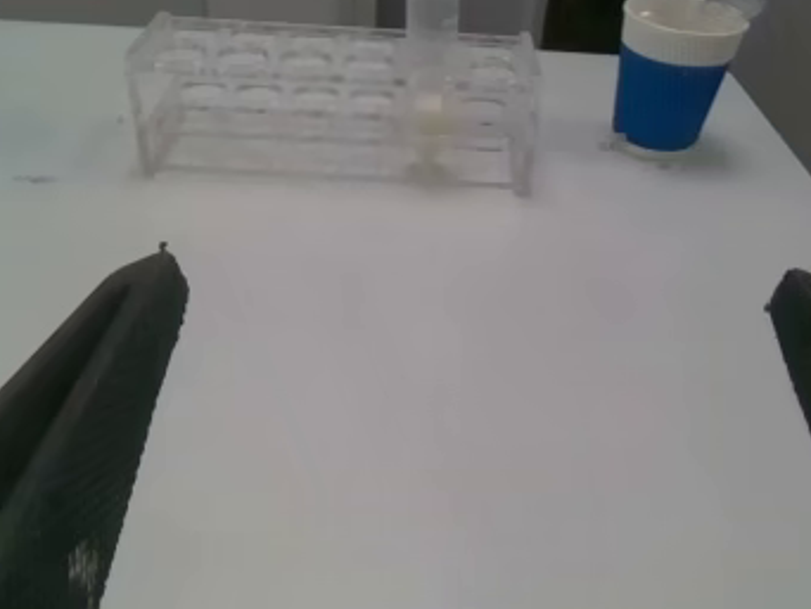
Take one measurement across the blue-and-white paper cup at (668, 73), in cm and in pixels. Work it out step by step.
Real size ≈ 6.3 cm
Edges: (620, 68), (722, 79)
Size in pixels = √((722 - 620)² + (79 - 68)²) = 103 px
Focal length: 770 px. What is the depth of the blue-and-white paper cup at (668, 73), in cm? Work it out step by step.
Depth = focal length × real size / size in pixels = 770 × 6.3 / 103 = 47.1 cm
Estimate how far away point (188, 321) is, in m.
0.371
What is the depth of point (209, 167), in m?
0.479
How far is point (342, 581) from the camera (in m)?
0.274
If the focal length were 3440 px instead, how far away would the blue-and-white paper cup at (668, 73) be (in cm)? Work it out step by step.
Depth = focal length × real size / size in pixels = 3440 × 6.3 / 103 = 210.4 cm
